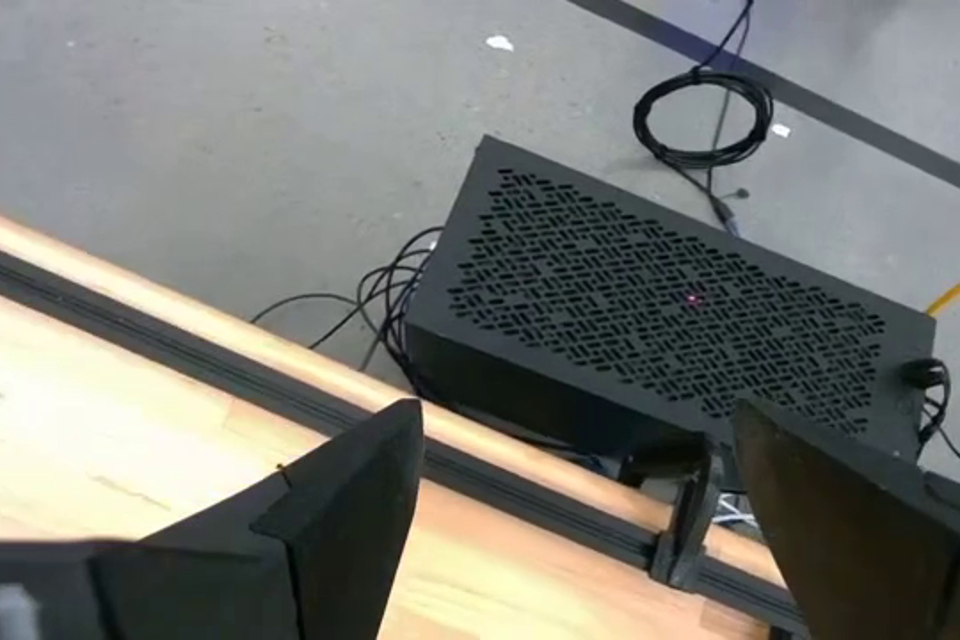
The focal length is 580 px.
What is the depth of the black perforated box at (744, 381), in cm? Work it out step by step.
Physical size ≈ 60.3 cm
Edges: (431, 255), (917, 451)
Apparent size = √((917 − 431)² + (451 − 255)²) = 524 px
Depth = focal length × physical size ÷ apparent size = 580 × 60.3 ÷ 524 = 66.7 cm
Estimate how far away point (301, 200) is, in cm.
123.1
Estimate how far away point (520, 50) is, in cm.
138.5
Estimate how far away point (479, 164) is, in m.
0.657
